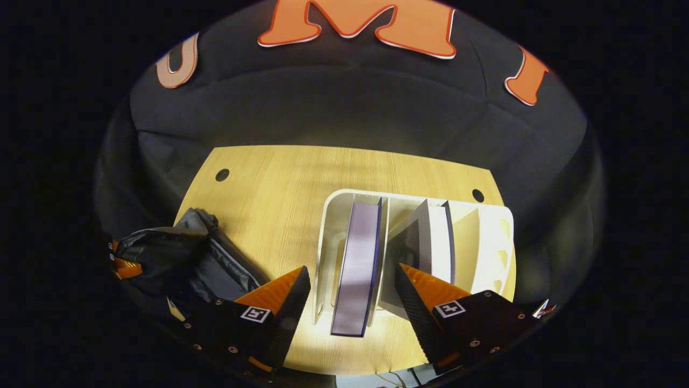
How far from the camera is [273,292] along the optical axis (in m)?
0.10

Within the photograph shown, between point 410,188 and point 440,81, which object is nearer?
point 440,81

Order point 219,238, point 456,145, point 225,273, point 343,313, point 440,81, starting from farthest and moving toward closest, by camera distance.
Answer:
point 456,145
point 219,238
point 225,273
point 440,81
point 343,313

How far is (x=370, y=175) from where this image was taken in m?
0.48

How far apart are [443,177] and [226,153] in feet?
2.51

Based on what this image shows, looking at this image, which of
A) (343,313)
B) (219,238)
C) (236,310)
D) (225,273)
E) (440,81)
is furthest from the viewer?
(219,238)

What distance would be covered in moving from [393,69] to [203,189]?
643 millimetres

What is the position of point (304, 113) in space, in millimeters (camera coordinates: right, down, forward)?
(-107, -245, 388)

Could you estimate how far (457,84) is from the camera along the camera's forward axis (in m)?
0.23

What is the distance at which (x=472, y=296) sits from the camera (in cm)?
6.5

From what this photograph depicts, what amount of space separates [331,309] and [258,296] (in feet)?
0.89

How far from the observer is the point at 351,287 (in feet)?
0.43

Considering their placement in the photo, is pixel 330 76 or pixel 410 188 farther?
pixel 410 188

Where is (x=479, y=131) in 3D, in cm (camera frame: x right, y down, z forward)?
(37.3, -21.4, 34.4)

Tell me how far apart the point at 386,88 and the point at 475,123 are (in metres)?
0.26

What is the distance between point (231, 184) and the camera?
1.449 ft

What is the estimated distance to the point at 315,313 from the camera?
17.8 cm

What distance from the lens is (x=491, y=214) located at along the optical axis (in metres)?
0.23

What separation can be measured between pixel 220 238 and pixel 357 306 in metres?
0.37

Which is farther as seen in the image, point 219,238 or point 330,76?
point 219,238

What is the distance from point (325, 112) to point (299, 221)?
307 millimetres

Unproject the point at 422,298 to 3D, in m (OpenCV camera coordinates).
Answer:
(0.048, 0.071, 0.086)

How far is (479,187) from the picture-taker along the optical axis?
493 mm
